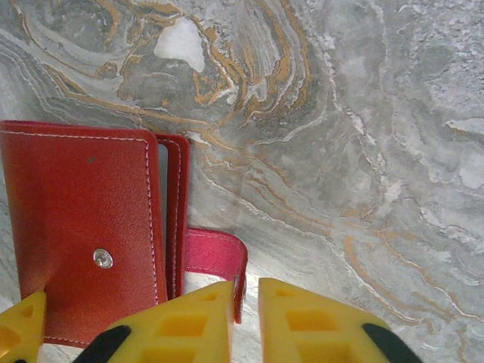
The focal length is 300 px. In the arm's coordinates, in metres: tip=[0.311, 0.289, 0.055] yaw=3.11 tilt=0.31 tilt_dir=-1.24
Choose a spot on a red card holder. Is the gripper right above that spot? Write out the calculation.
Red card holder: at (83, 184)
Where the gripper would land: (255, 247)
Gap right in the image ≈ -0.065 m
Gap up in the image ≈ 0.032 m
Image right, in the arm's axes = (cos(yaw), sin(yaw)) = (cos(3.11), sin(3.11)) = (-1.000, 0.032)
Image up, in the arm's axes = (-sin(yaw), cos(yaw)) = (-0.032, -1.000)
Move = gap right × image right + gap up × image up = -0.065 × (-1.000, 0.032) + 0.032 × (-0.032, -1.000) = (0.064, -0.034) m
Target = tip + move = (0.311, 0.289) + (0.064, -0.034) = (0.375, 0.255) m
Distance to move = √(0.064² + (-0.034)²) = 0.072 m
Lined up (within 0.02 m)? 0.072 ≥ 0.02, so no
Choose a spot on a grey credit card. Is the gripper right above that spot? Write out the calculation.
Grey credit card: at (162, 149)
Where the gripper would land: (255, 247)
Gap right in the image ≈ -0.037 m
Gap up in the image ≈ 0.045 m
Image right, in the arm's axes = (cos(yaw), sin(yaw)) = (cos(3.11), sin(3.11)) = (-1.000, 0.032)
Image up, in the arm's axes = (-sin(yaw), cos(yaw)) = (-0.032, -1.000)
Move = gap right × image right + gap up × image up = -0.037 × (-1.000, 0.032) + 0.045 × (-0.032, -1.000) = (0.036, -0.046) m
Target = tip + move = (0.311, 0.289) + (0.036, -0.046) = (0.347, 0.243) m
Distance to move = √(0.036² + (-0.046)²) = 0.058 m
Lined up (within 0.02 m)? 0.058 ≥ 0.02, so no
